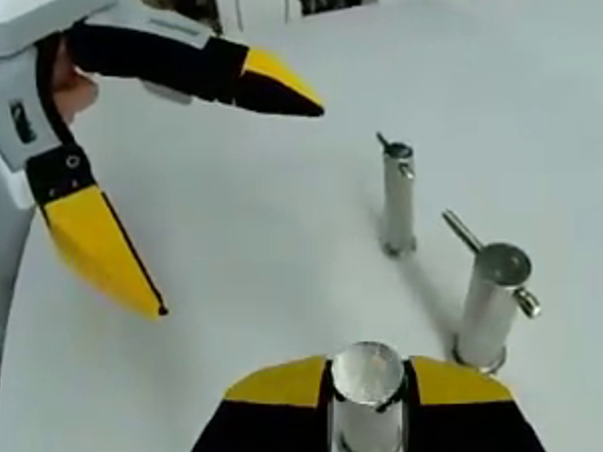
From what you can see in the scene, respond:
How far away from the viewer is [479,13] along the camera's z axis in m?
0.490

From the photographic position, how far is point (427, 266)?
0.212 m

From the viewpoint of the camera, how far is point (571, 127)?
27.7 centimetres

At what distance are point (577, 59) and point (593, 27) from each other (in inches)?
5.94

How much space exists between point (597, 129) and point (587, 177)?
0.070 m

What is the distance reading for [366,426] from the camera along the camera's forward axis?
118 mm

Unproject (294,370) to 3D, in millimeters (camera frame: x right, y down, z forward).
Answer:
(-2, 37, 104)

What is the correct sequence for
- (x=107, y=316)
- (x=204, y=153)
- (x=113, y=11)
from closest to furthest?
1. (x=113, y=11)
2. (x=107, y=316)
3. (x=204, y=153)

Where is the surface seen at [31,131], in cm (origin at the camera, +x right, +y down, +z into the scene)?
(-10.4, -3.2, 13.5)

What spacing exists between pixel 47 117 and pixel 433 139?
24.7 centimetres

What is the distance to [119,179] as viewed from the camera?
0.311m

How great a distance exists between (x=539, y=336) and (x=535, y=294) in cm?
2.5

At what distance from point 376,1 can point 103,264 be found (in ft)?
7.116

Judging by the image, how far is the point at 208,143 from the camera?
0.329 metres

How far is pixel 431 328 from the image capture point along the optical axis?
0.610ft

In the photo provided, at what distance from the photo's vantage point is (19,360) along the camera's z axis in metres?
0.198

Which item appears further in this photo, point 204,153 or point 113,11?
point 204,153

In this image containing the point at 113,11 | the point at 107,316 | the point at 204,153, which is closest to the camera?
the point at 113,11

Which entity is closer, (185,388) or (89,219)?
(89,219)

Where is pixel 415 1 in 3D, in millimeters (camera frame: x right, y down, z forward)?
(164, -330, 549)

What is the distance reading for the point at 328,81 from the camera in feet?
1.243

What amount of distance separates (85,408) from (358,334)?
0.139 m

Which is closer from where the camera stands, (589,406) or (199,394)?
(589,406)
